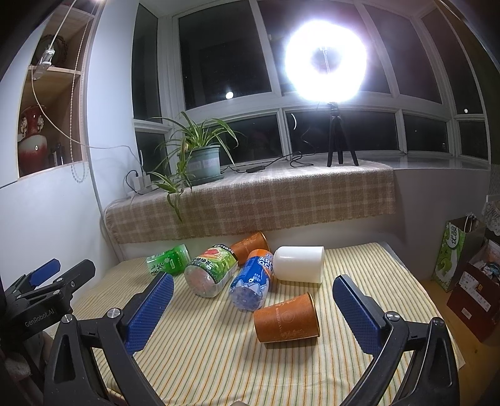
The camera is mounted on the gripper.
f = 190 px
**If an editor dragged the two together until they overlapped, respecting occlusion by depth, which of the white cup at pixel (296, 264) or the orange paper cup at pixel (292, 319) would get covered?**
the white cup

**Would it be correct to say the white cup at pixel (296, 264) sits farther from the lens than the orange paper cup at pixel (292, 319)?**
yes

